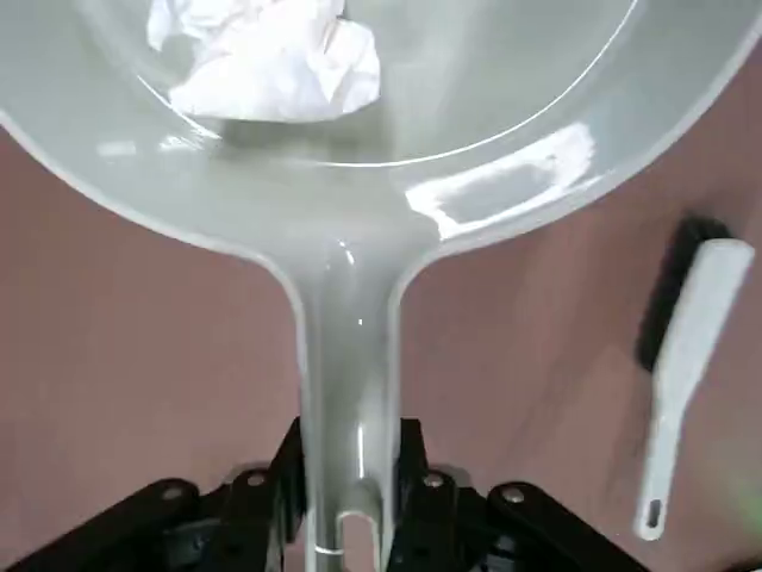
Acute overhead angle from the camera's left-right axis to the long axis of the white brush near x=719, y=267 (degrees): 88°
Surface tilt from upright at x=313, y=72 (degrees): 80°
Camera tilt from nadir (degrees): 23°
